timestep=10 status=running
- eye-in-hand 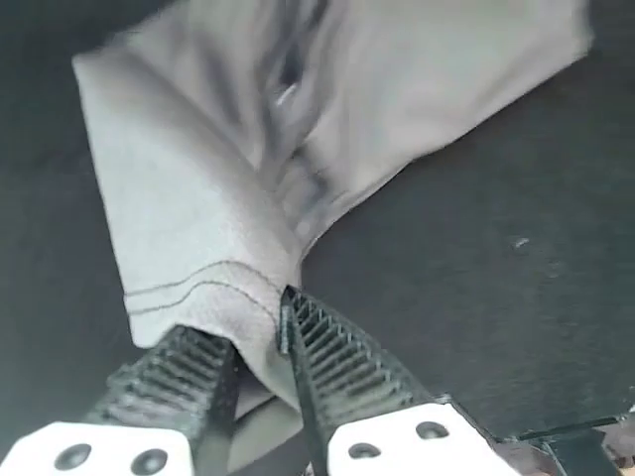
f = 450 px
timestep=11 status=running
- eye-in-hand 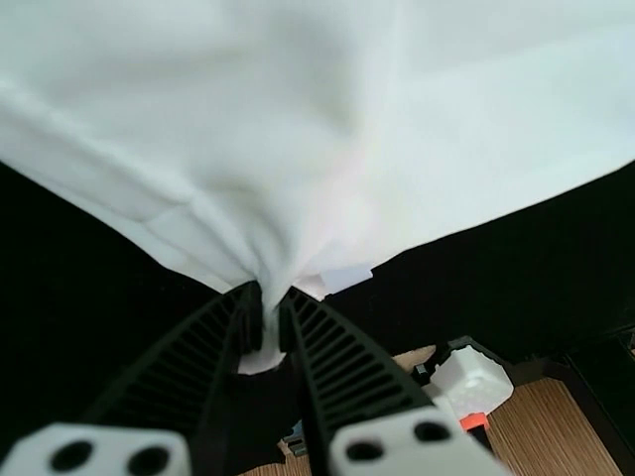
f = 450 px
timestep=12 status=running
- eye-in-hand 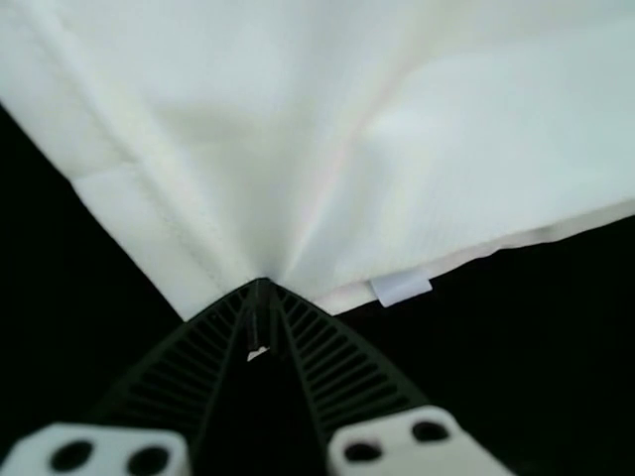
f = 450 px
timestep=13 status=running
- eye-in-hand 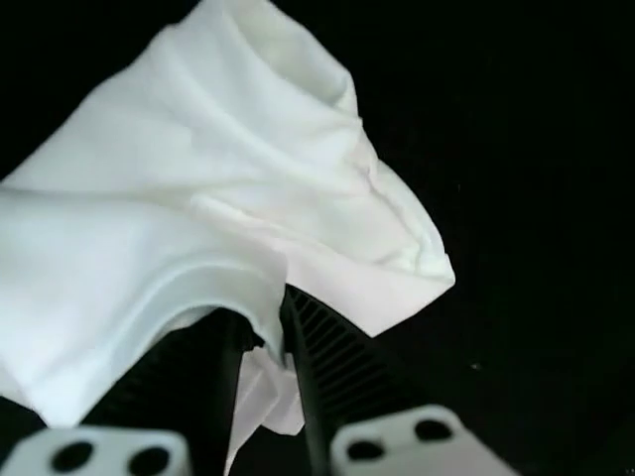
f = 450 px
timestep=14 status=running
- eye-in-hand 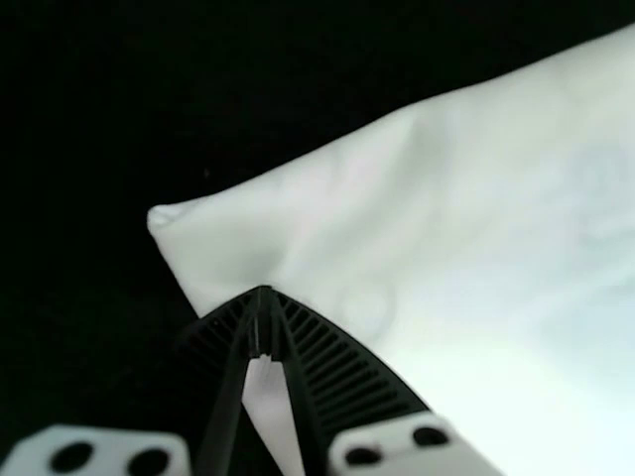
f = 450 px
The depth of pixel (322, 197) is 14.6 cm.
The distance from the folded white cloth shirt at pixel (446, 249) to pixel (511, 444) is 7.2 cm.
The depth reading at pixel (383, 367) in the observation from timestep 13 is 10.2 cm.
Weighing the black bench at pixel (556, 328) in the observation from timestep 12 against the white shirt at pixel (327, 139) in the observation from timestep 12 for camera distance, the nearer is the white shirt.
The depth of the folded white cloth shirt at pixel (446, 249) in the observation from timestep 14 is 15.8 cm.
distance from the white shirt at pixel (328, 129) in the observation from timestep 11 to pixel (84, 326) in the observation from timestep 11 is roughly 11.0 cm
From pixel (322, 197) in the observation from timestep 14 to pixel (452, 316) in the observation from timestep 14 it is 6.3 cm.
